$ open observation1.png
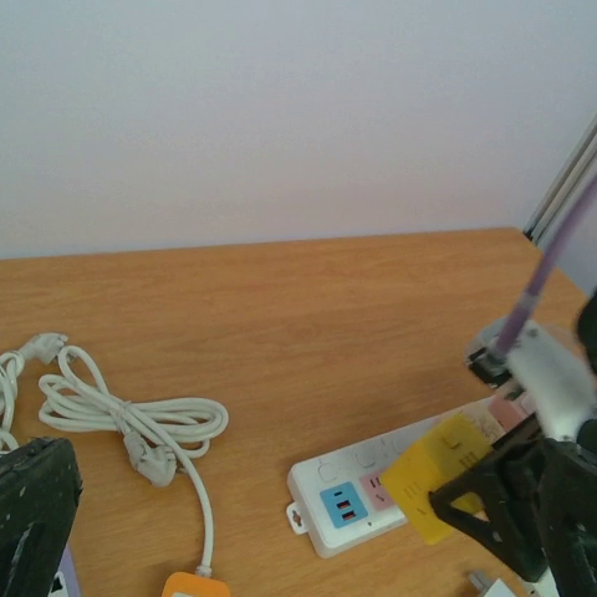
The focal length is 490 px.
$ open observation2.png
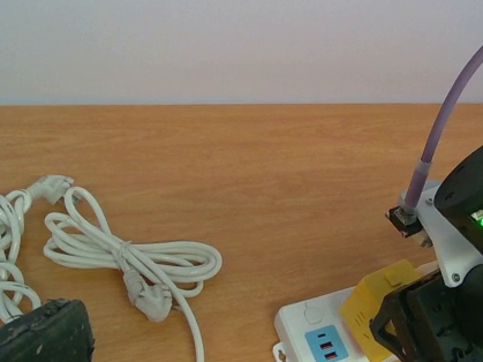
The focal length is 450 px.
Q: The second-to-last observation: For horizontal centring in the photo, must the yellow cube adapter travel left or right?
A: left
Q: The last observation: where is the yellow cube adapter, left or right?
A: right
